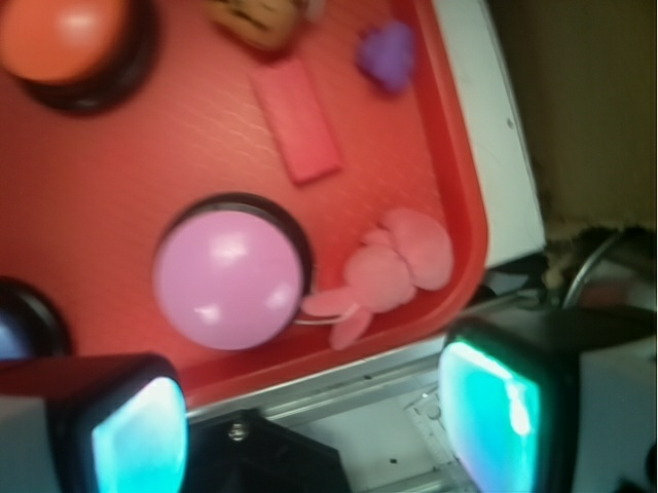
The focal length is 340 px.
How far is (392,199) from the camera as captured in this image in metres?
0.190

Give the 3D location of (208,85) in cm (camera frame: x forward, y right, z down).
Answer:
(17.7, -5.6, -8.9)

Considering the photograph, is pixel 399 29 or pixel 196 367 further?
pixel 196 367

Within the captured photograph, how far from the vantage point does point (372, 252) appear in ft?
0.540

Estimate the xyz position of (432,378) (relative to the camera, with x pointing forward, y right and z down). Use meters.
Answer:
(0.203, 0.073, 0.077)

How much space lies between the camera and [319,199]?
0.618ft

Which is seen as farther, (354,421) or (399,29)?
(354,421)

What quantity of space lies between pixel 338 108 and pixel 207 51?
0.076 m

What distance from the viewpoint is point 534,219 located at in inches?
7.72

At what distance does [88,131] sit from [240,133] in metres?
0.083

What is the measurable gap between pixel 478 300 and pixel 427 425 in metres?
0.085

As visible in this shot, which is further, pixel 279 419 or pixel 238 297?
pixel 279 419

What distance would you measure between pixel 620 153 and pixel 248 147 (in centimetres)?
18.5

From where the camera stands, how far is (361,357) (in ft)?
0.630

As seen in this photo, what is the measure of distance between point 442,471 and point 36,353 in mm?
253

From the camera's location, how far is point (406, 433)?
20.8cm

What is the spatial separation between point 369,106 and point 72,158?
0.165 meters

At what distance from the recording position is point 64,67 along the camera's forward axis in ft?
0.473

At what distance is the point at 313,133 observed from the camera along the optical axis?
0.564 ft

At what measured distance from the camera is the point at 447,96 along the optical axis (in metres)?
0.167

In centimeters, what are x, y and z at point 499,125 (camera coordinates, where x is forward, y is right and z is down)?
(18.7, 10.6, -7.2)
